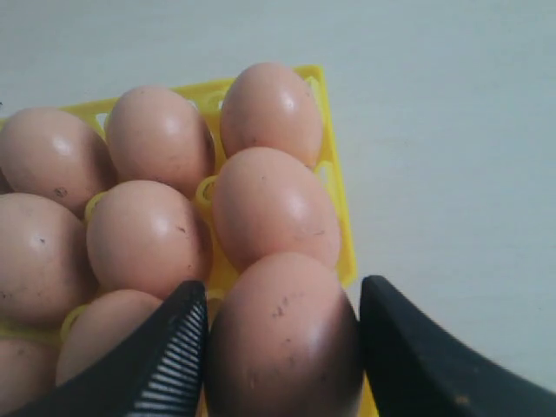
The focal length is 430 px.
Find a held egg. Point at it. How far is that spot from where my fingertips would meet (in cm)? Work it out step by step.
Where the fingertips would meet: pixel (282, 312), depth ≈ 12.0 cm
Held egg: pixel (282, 347), depth ≈ 9.3 cm
Ahead = object depth − fingertip depth = 9.3 − 12.0 = -2.7 cm
Right of the fingertips ≈ 0.0 cm
Down from the fingertips ≈ 0.0 cm
Total distance = √(ahead² + right² + down²) = √((-2.7)² + 0.0² + 0.0²) = 2.7 cm
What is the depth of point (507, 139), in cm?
21.1
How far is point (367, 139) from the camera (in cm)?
22.5
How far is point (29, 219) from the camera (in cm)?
15.0
